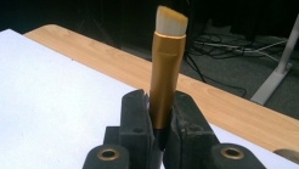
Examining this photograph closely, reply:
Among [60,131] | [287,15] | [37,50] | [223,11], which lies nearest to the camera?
[60,131]

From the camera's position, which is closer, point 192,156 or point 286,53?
point 192,156

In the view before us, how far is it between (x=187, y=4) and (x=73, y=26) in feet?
2.191

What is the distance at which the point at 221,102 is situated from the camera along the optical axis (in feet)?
1.314

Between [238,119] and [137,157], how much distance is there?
0.322m

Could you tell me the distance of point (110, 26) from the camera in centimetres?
157.8

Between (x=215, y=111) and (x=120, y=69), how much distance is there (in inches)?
7.02

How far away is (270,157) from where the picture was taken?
0.294m

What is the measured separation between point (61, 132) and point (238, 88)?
4.530 ft

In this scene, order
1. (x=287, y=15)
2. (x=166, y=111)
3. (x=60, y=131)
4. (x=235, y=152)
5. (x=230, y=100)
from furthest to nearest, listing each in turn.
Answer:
(x=287, y=15)
(x=230, y=100)
(x=60, y=131)
(x=166, y=111)
(x=235, y=152)

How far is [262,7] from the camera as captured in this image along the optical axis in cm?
184.6

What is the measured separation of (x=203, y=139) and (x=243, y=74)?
167.8 centimetres

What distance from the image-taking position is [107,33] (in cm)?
159.5

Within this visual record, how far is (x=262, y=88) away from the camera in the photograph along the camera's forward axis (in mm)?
1481

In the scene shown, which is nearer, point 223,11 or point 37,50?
point 37,50

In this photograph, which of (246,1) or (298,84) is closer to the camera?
(298,84)

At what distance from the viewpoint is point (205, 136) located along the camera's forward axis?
76 millimetres

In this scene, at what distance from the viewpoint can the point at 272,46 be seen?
1.946m

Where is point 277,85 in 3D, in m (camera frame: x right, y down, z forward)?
(0.710, 0.009, 1.515)

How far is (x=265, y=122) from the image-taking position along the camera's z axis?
1.209 ft

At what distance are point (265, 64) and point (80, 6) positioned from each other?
1207mm

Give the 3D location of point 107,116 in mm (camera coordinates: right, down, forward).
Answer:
(-55, 41, 340)

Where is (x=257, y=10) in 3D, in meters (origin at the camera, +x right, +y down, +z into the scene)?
(0.726, -0.501, 1.860)
